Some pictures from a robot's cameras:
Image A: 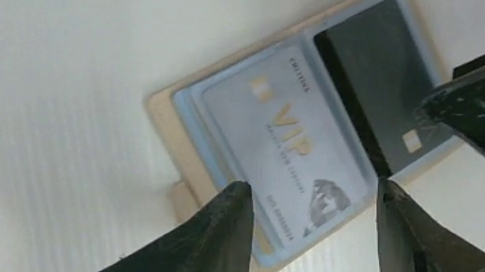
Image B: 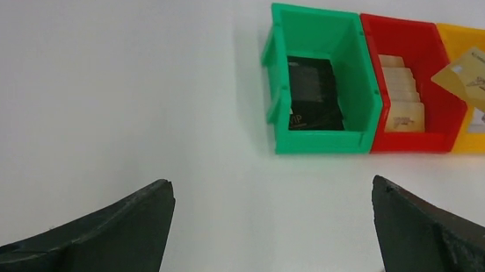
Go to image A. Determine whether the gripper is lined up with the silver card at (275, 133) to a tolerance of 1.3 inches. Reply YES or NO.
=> NO
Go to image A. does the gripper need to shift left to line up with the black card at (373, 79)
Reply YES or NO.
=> NO
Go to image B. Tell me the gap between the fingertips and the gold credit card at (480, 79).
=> 12.1 inches
